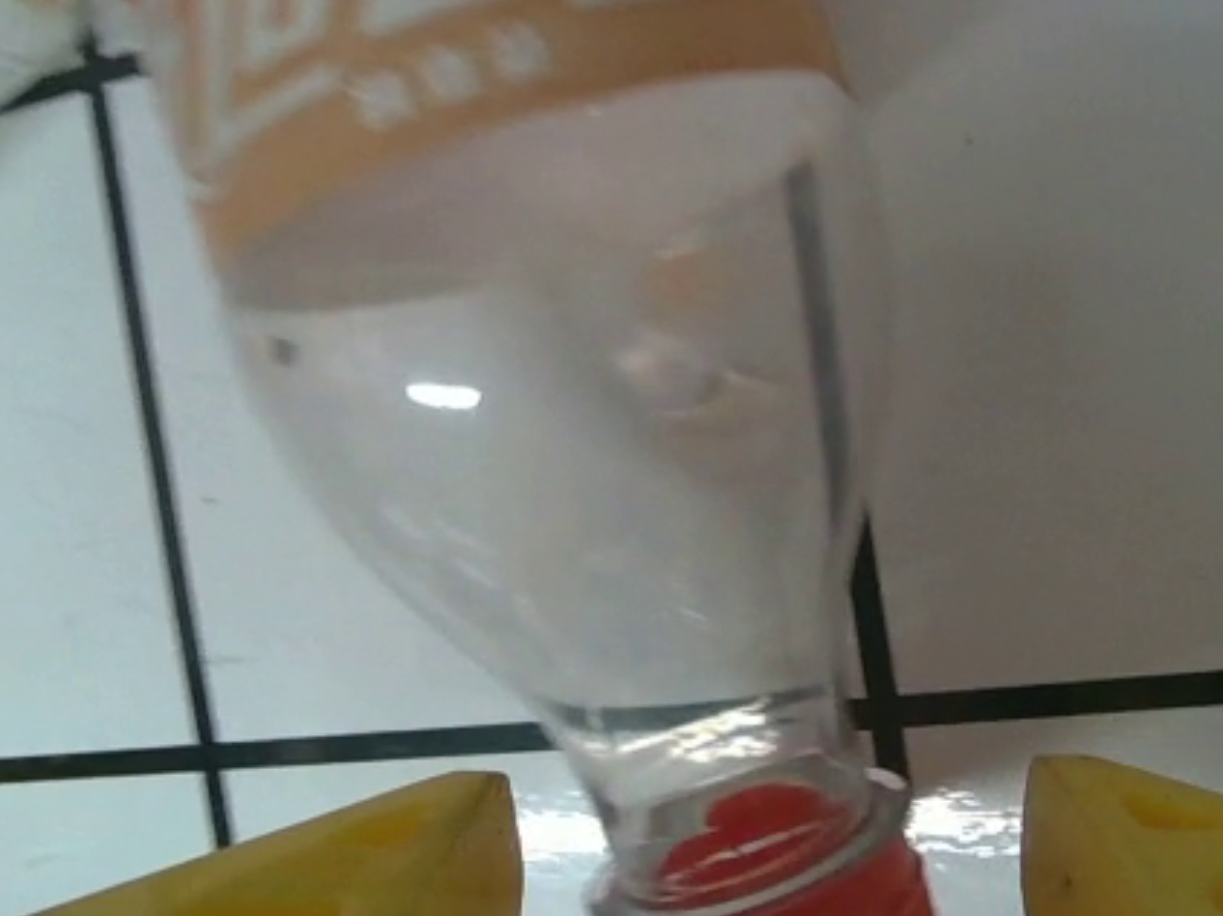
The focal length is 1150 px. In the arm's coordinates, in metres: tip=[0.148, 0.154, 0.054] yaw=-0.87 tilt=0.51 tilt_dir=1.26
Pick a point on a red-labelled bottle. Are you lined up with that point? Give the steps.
Red-labelled bottle: pixel (540, 424)
Spot straight below the gripper: (788, 798)
Gap right in the image ≈ -0.016 m
Gap up in the image ≈ 0.033 m
Image right, in the arm's axes = (cos(yaw), sin(yaw)) = (cos(-0.87), sin(-0.87)) = (0.645, -0.764)
Image up, in the arm's axes = (-sin(yaw), cos(yaw)) = (0.764, 0.645)
Move = gap right × image right + gap up × image up = -0.016 × (0.645, -0.764) + 0.033 × (0.764, 0.645) = (0.015, 0.034) m
Target = tip + move = (0.148, 0.154) + (0.015, 0.034) = (0.163, 0.188) m
Distance to move = √(0.015² + 0.034²) = 0.037 m
Lined up (within 0.02 m)? 0.037 ≥ 0.02, so no
